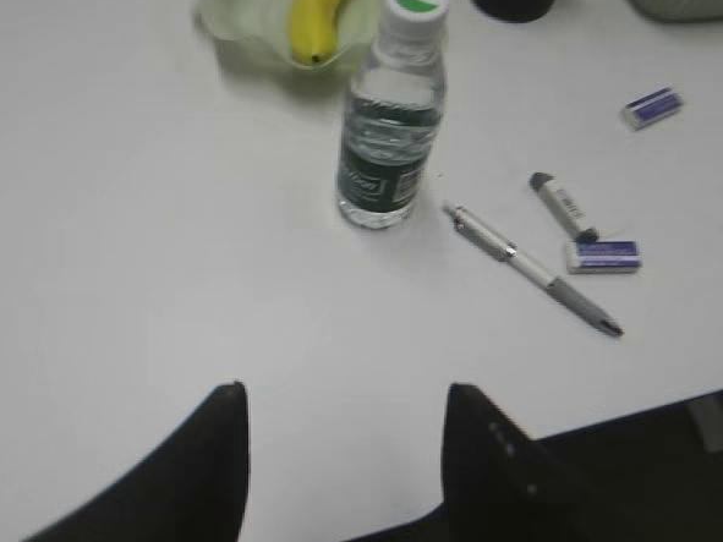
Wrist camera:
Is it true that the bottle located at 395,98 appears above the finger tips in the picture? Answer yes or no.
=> yes
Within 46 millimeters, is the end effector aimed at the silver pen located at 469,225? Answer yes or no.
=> no
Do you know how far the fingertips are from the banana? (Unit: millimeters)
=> 381 millimeters
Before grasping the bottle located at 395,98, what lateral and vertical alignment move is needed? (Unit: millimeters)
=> 29 millimeters right and 43 millimeters up
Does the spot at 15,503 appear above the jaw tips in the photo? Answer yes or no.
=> no
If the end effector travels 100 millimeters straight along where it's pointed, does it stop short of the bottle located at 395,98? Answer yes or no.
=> yes
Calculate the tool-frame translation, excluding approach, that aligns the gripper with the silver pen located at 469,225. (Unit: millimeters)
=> 90 millimeters right and 49 millimeters down
